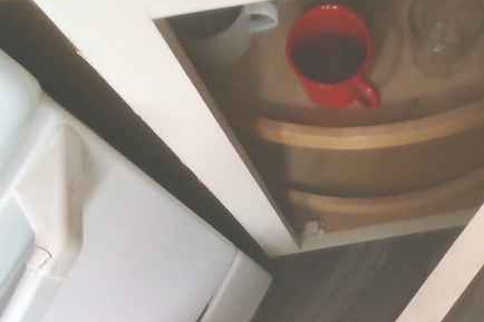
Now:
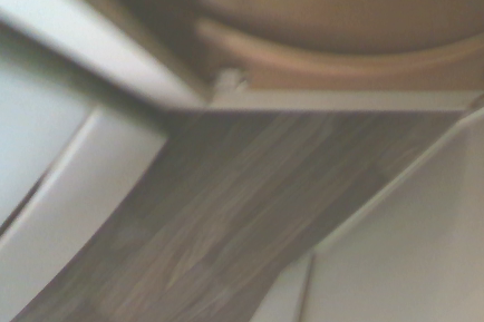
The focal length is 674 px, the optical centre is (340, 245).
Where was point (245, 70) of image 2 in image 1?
[321, 221]
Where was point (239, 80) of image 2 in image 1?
[318, 228]
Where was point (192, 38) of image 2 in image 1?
[284, 204]
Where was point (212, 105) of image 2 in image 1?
[301, 249]
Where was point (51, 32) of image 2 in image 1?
[227, 198]
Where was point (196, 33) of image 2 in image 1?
[290, 200]
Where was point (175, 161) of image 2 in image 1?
[277, 296]
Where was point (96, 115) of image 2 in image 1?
[239, 257]
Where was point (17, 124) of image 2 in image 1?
[203, 259]
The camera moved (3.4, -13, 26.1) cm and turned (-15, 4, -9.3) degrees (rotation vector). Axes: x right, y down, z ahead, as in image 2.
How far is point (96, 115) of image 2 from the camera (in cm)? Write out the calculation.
Same point in image 1: (239, 257)
Lens distortion: small
Without the rotation = (239, 257) rotated by (15, -4, 9.3) degrees = (200, 55)
Parallax in x = 200 - 96 = 104 px
Pixels from centre = 200 - 340 = -140 px
Depth = (focal length * move right - pixels from centre * move ahead) / parallax = (674 * 3.4 - (-140) * 26.1) / 104 = (2291.6 - (-3654)) / 104 = 5945.6 / 104 = 57.2 cm
